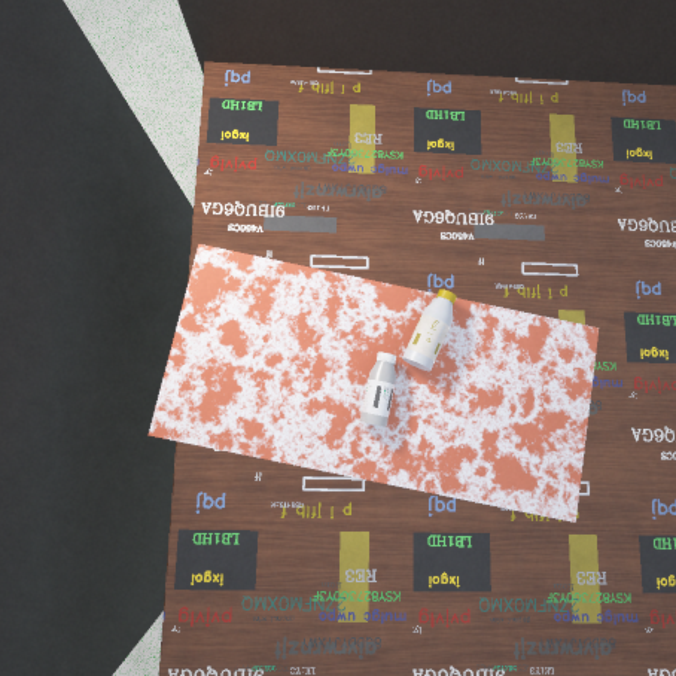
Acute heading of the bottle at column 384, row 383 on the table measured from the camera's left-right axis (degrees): 78
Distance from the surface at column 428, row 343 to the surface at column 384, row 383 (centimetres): 9.1
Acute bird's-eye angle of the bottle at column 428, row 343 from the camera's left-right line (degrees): 65
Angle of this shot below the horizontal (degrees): 82
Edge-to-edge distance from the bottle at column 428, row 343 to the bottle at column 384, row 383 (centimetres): 0.9
